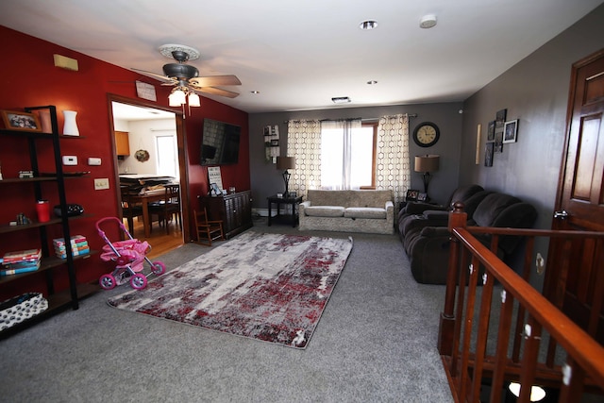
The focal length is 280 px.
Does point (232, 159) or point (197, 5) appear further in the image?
point (232, 159)

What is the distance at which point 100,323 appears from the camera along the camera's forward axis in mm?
2441

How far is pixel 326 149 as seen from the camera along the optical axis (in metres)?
6.23

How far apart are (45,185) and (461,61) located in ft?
15.3

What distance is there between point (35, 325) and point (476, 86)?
6.12 metres

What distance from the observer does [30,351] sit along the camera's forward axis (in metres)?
2.09

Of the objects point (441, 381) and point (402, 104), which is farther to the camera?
point (402, 104)

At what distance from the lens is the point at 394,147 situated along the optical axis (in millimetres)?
5793

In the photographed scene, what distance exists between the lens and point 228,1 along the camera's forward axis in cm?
202

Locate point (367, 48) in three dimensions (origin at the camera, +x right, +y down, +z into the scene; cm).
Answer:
(68, -158, 287)

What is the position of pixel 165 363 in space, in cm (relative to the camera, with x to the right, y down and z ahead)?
(-96, 114, 195)

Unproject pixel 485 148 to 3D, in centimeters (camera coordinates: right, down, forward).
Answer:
(276, -80, 418)

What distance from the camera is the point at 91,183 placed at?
3.13m

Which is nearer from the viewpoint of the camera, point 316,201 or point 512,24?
point 512,24

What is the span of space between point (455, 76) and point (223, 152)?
4.04 m

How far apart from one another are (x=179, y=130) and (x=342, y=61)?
9.22 feet

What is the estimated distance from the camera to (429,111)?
562cm

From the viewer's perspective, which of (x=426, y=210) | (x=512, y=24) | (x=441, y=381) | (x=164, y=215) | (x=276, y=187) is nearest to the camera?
(x=441, y=381)

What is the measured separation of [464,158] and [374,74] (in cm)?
281

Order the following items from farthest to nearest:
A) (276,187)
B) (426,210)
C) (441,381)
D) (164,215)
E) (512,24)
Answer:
(276,187)
(164,215)
(426,210)
(512,24)
(441,381)

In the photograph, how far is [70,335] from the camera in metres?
2.27

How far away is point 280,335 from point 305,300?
0.59 m

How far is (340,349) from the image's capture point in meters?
2.08
